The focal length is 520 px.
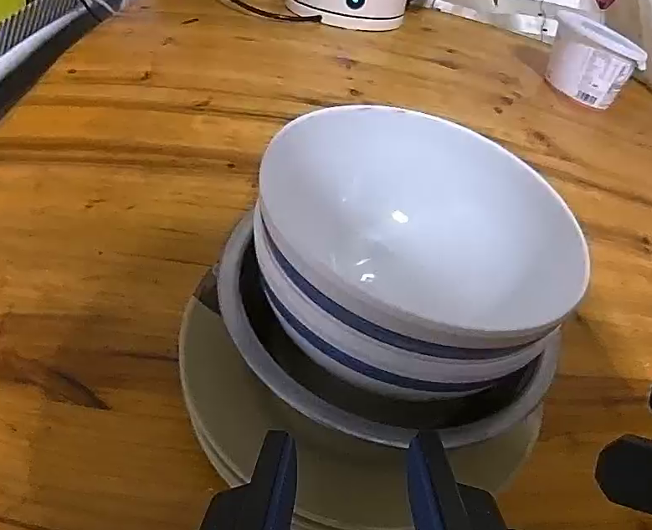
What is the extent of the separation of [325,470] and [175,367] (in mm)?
88

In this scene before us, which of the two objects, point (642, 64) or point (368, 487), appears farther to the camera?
point (642, 64)

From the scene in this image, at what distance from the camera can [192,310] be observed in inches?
7.73

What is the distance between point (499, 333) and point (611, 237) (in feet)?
0.925

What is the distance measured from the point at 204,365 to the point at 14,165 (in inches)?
8.92

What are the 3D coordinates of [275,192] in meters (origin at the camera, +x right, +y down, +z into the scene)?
(-0.015, -0.021, 0.149)

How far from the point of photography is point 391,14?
54.9 cm

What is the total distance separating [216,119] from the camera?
35.9 centimetres

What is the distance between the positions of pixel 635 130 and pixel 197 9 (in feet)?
1.748

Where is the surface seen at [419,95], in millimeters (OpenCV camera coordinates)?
(83, -154, 442)

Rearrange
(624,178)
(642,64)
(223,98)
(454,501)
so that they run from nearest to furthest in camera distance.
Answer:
(454,501) → (223,98) → (624,178) → (642,64)

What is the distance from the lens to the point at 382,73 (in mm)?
463

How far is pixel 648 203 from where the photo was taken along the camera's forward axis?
0.401 m

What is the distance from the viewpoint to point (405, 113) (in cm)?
19.6

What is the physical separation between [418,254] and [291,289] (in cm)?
6.9

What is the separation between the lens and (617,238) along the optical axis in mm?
347

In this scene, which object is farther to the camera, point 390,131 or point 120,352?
point 120,352

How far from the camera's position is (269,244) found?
0.144 m

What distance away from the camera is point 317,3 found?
53.0 centimetres

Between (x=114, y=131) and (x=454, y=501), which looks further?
(x=114, y=131)

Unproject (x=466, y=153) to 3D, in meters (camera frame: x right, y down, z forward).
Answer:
(0.055, -0.045, 0.197)

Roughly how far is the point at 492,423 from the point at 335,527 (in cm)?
6.2

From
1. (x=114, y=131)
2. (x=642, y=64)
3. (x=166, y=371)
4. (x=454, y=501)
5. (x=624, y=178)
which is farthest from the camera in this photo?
(x=642, y=64)
